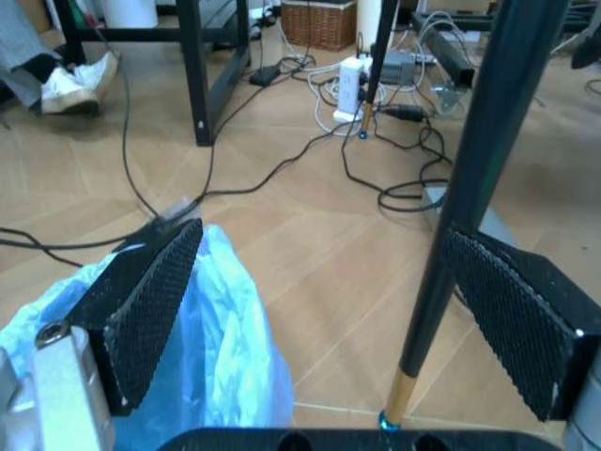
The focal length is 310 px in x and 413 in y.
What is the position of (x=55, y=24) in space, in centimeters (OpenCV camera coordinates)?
(-169.5, -104.7, 207.0)

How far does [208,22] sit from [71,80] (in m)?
0.871

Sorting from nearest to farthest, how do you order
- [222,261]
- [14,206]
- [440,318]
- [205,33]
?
[222,261] < [440,318] < [14,206] < [205,33]

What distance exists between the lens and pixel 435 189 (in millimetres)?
768

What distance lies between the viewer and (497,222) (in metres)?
0.692

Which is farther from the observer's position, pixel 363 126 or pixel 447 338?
pixel 363 126

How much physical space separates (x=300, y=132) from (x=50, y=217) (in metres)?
0.747

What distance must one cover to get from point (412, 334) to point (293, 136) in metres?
0.776

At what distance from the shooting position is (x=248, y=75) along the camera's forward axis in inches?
57.90

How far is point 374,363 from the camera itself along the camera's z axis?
517mm

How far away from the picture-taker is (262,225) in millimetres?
742

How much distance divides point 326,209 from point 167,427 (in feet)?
1.721

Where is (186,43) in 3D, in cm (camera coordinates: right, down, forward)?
(-32.5, -39.1, 85.5)

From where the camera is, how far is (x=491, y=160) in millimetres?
269

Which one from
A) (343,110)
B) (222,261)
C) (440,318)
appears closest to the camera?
(222,261)

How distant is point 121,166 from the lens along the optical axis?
0.924m

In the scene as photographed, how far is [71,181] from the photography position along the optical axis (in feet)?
2.841

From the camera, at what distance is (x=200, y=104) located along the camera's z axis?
0.927m

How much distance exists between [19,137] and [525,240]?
1.567 m

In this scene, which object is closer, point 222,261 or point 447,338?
point 222,261

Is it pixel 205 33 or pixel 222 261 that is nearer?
pixel 222 261

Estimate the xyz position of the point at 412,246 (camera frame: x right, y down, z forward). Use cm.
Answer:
(25.7, 3.3, 69.9)

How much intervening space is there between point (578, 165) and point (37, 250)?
149.6cm
